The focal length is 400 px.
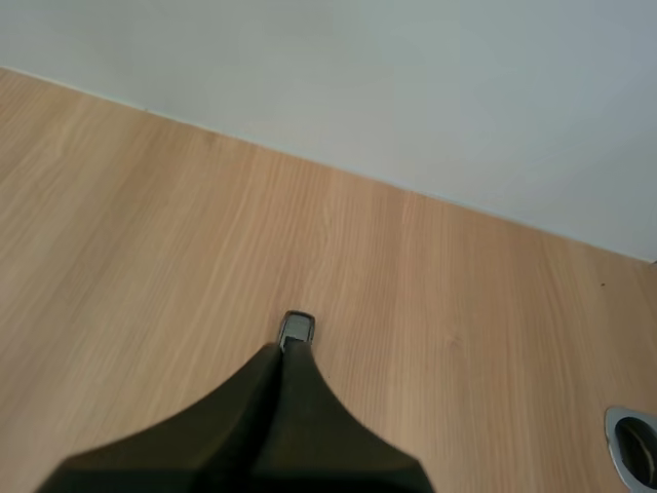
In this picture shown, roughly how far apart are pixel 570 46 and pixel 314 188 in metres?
0.242

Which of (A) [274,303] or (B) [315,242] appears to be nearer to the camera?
(A) [274,303]

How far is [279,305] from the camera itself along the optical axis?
33.2 centimetres

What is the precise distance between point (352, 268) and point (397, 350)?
0.084 metres

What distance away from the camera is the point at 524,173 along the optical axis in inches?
15.57

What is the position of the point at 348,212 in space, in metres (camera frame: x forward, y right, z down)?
(0.402, 0.018, -0.039)

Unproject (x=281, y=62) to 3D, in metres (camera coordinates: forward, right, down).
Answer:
(0.341, -0.042, -0.162)

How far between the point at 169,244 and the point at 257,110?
0.509 ft

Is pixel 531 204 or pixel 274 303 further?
pixel 531 204

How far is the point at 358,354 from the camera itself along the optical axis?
0.325 m

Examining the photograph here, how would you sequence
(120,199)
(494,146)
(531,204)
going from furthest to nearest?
(531,204), (494,146), (120,199)

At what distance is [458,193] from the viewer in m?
0.434

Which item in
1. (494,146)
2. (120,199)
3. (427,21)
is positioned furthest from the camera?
(494,146)

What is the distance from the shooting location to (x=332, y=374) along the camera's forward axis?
312mm

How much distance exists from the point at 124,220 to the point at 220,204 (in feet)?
0.268

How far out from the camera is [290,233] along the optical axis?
0.372m

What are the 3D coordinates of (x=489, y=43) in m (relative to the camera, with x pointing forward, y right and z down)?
(0.300, 0.120, -0.158)

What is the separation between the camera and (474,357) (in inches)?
13.73

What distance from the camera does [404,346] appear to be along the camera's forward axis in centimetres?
33.9

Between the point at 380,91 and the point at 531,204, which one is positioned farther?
the point at 531,204

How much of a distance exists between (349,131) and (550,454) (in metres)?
0.331

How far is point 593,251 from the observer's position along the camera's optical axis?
0.459 m

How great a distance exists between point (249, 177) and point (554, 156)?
29.4 cm
